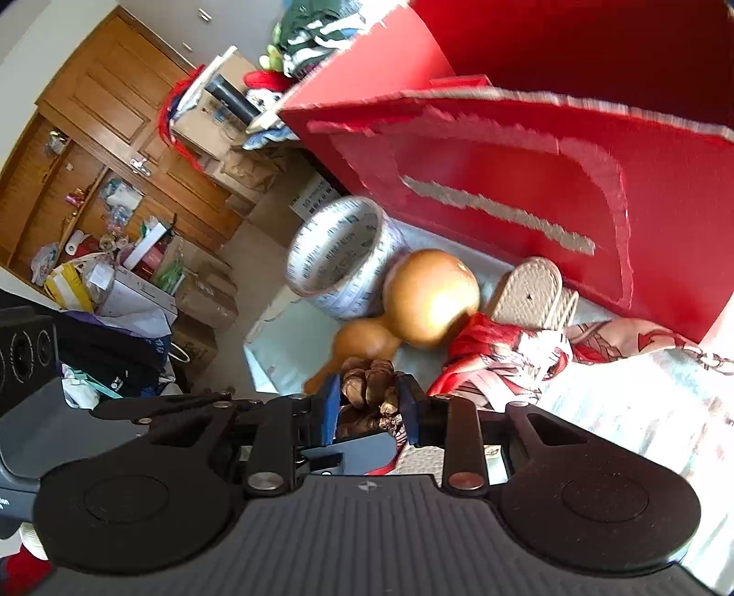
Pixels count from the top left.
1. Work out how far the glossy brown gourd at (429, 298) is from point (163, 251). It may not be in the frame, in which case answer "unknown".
roughly 226.3 cm
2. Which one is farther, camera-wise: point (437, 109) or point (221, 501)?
point (437, 109)
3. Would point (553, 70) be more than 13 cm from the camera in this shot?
yes
